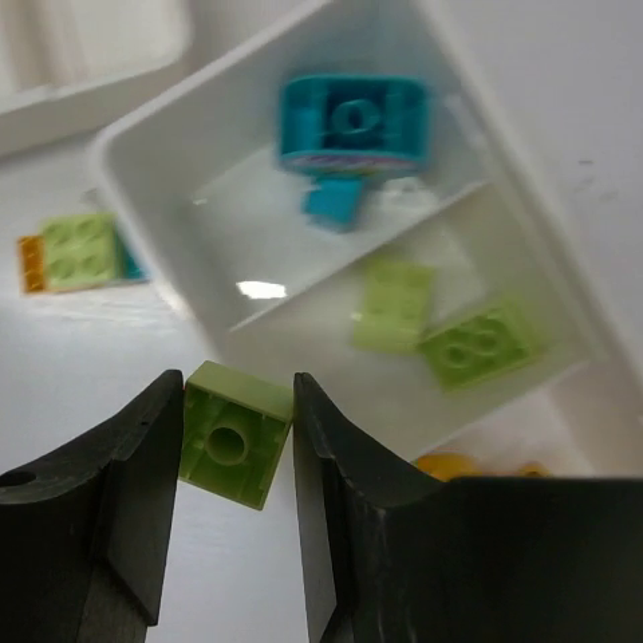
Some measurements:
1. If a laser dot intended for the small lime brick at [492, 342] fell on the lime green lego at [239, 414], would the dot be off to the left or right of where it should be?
left
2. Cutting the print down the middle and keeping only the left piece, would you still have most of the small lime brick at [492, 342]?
no
